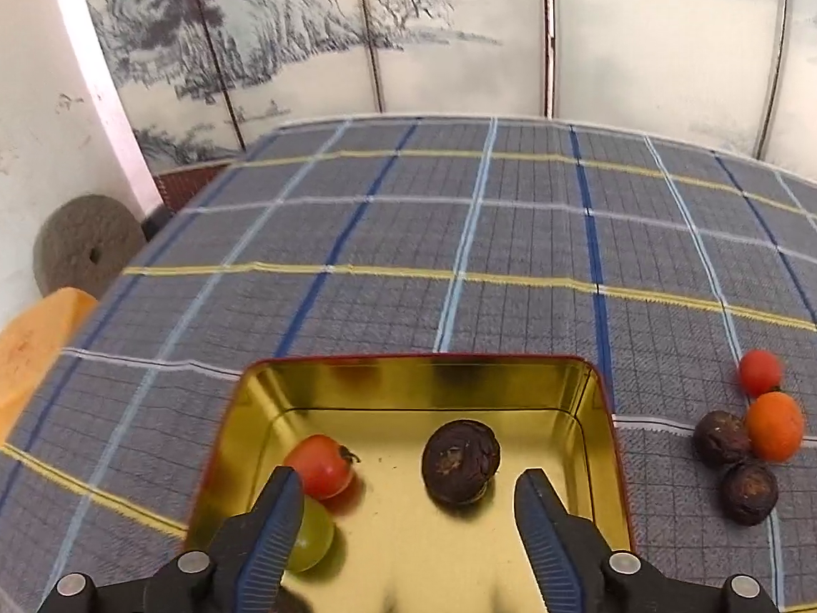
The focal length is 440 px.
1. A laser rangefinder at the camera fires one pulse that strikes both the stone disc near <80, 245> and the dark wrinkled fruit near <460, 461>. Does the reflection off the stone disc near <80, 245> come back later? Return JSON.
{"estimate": "yes"}
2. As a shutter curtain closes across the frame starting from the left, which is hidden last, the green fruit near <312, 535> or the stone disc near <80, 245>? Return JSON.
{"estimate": "the green fruit"}
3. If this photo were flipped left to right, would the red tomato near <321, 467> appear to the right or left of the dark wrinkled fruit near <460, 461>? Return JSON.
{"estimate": "right"}
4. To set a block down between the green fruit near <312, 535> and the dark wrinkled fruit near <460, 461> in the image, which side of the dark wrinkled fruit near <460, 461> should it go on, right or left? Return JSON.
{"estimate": "left"}
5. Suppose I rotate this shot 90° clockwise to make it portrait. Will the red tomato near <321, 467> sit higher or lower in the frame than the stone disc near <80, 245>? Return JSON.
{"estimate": "lower"}
